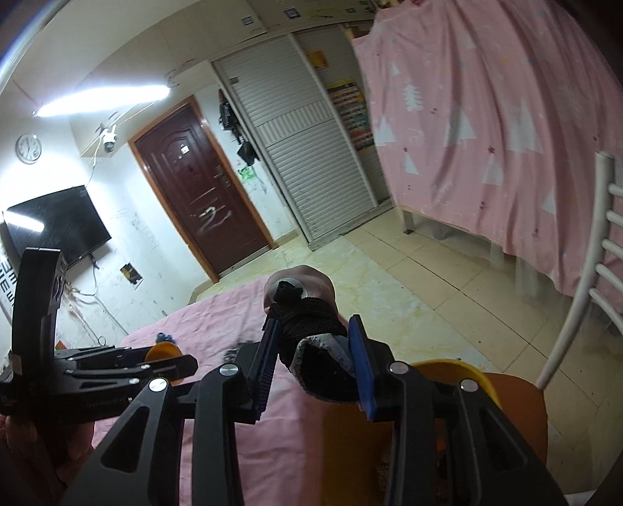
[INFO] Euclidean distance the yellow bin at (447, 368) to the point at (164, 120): 2.96 metres
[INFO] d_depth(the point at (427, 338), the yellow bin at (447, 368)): 0.73 metres
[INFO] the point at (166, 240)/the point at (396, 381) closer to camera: the point at (396, 381)
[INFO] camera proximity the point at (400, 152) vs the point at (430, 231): the point at (400, 152)
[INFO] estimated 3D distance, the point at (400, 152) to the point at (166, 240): 2.51 metres
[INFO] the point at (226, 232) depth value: 2.59 metres
